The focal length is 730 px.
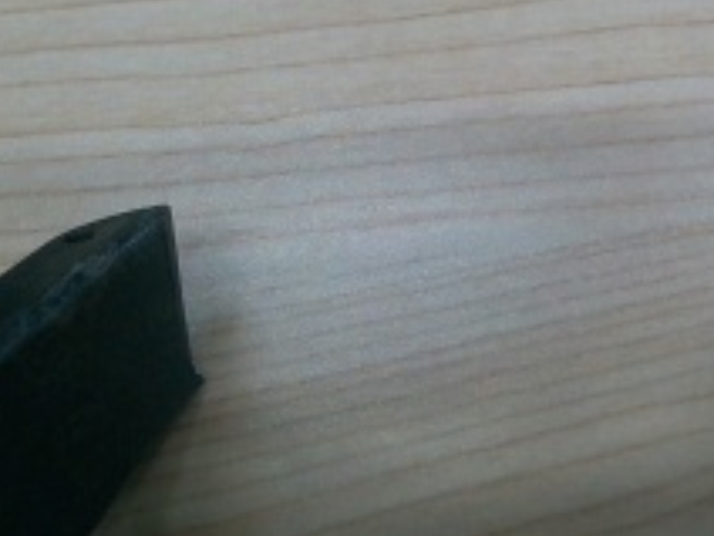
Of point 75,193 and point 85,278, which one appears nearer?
point 85,278

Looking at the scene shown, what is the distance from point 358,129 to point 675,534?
0.071 meters

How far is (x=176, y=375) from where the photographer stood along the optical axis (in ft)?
0.290

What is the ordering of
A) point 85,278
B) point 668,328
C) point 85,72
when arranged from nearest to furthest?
point 85,278
point 668,328
point 85,72

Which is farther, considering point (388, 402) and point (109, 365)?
point (388, 402)

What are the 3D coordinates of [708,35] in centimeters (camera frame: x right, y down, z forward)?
(5.7, -3.8, 10.9)

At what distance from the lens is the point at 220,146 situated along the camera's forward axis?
11.4 cm

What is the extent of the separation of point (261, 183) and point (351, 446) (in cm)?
4.1

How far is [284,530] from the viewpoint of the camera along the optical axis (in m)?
0.093

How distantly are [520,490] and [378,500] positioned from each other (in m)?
0.017

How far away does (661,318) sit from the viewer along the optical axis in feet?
0.311

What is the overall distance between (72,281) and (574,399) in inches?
2.36

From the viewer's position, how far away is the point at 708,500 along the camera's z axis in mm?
86

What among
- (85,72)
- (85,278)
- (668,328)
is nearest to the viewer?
(85,278)

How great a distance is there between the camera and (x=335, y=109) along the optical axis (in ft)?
0.373

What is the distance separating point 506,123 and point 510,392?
0.135ft

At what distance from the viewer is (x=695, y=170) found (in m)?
0.102

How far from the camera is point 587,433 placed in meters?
0.091

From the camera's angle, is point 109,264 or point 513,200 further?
point 513,200

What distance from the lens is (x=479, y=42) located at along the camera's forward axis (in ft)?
0.376

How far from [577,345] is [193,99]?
69 millimetres

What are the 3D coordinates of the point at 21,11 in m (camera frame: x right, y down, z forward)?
(-0.055, -0.043, 0.128)

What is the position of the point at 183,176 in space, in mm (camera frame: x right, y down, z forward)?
(-25, -14, 113)
